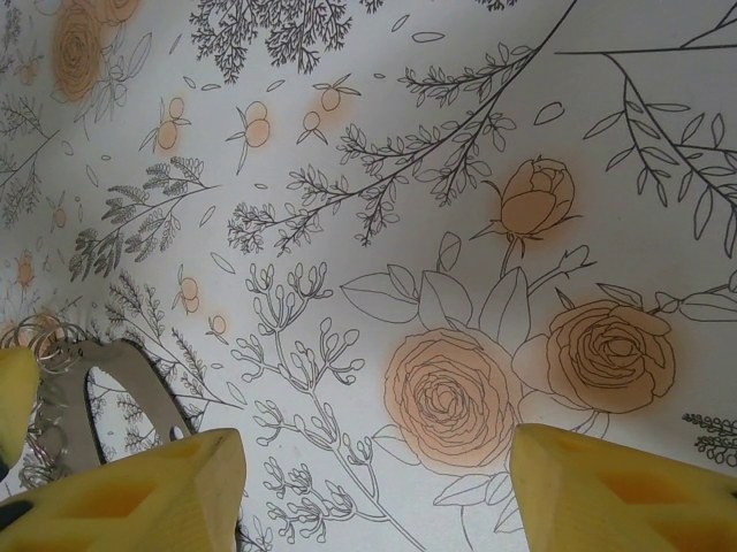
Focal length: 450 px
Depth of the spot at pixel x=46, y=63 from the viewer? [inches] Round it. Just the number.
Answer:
8
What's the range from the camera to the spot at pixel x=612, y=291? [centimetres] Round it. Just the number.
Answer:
10
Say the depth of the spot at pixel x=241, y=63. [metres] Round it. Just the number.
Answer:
0.15
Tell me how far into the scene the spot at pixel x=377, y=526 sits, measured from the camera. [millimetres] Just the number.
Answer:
136
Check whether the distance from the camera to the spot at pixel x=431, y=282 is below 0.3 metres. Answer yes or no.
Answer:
yes
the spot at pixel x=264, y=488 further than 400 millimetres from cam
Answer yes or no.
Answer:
no
